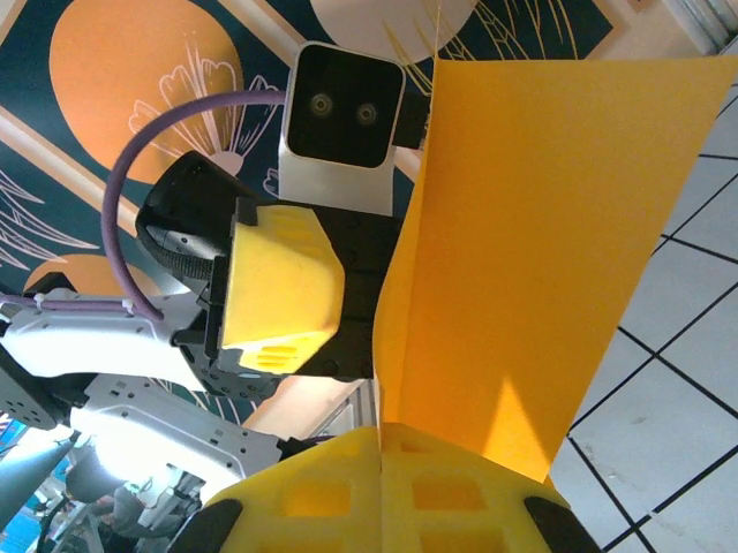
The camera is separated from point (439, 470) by 7 cm.
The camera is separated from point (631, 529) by 31 cm.
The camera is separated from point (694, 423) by 32 cm.
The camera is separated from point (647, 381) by 37 cm.
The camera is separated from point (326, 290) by 11 cm.
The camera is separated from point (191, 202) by 24 cm.
